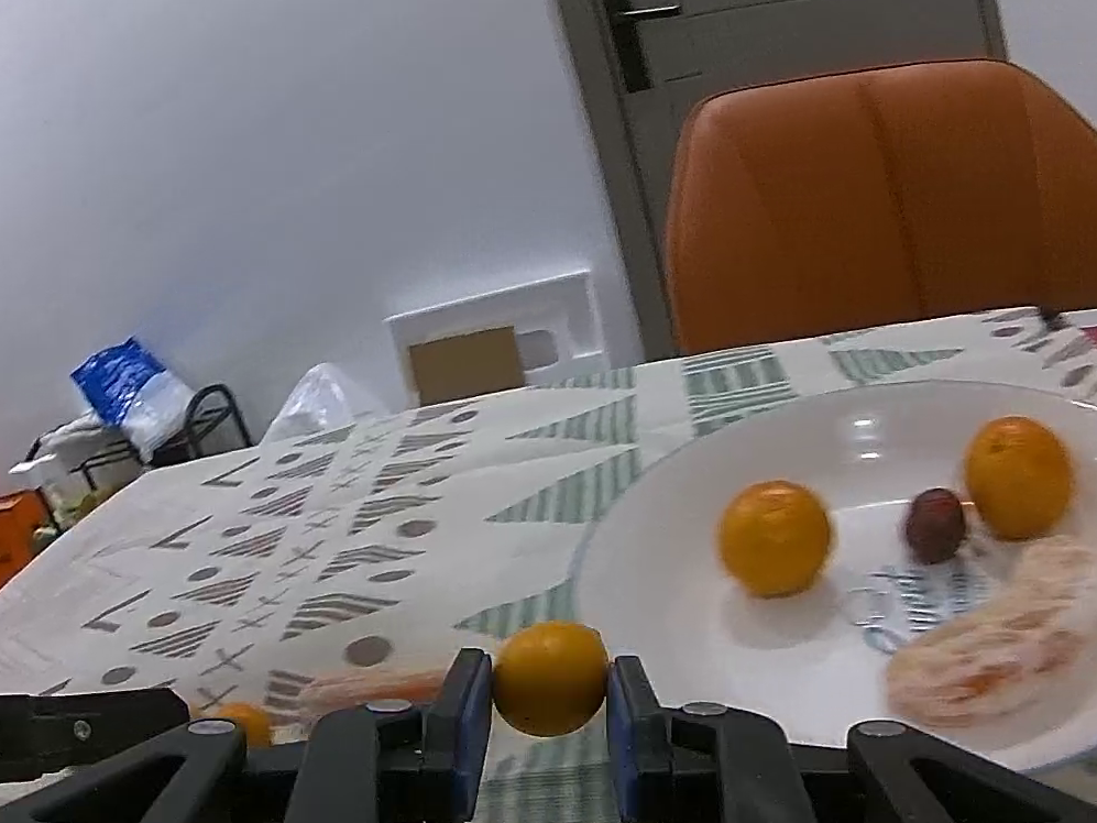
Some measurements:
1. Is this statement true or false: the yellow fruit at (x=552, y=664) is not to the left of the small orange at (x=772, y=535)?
False
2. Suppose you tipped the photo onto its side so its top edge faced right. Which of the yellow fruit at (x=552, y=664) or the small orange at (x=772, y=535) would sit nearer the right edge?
The small orange
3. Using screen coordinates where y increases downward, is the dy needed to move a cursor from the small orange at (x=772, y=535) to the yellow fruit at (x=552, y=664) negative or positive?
Positive
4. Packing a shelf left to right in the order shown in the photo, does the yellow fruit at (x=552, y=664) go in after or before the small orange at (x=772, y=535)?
Before
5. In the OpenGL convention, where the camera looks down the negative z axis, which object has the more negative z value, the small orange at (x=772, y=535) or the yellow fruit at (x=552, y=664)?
The small orange
